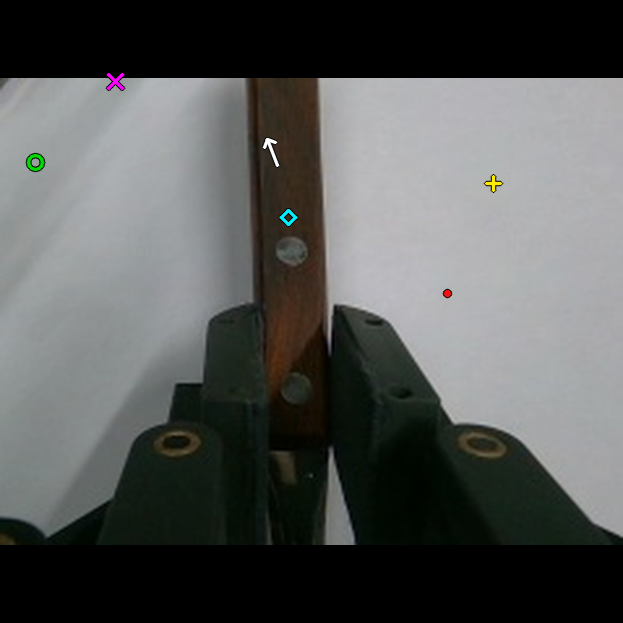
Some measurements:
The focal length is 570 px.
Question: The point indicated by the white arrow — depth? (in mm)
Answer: 98 mm.

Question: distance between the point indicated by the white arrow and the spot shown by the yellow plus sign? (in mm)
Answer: 72 mm.

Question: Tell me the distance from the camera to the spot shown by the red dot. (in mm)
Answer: 134 mm.

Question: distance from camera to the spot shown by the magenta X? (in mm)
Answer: 141 mm.

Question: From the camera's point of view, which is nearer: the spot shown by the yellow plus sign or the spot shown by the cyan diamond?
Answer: The spot shown by the cyan diamond.

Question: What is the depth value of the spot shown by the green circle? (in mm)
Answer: 128 mm.

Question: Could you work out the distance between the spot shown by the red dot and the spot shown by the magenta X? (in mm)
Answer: 98 mm.

